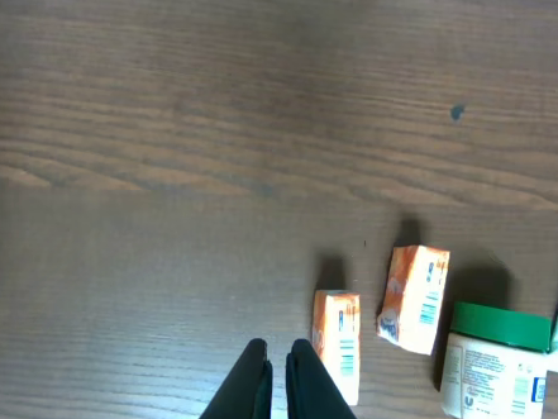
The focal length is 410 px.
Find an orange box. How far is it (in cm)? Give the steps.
Pixel: (419, 263)
Endpoints: (402, 347), (424, 247)
Apparent span = √((424 − 402)² + (347 − 247)²) = 102 px
Actual span ≈ 7.2 cm
Distance = focal length × actual span ÷ apparent span = 410 × 7.2 ÷ 102 = 28.9 cm
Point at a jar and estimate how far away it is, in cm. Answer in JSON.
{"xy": [495, 368], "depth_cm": 27.9}
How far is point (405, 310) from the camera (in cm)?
29.0
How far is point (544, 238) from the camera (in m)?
0.36
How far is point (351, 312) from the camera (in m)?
0.28
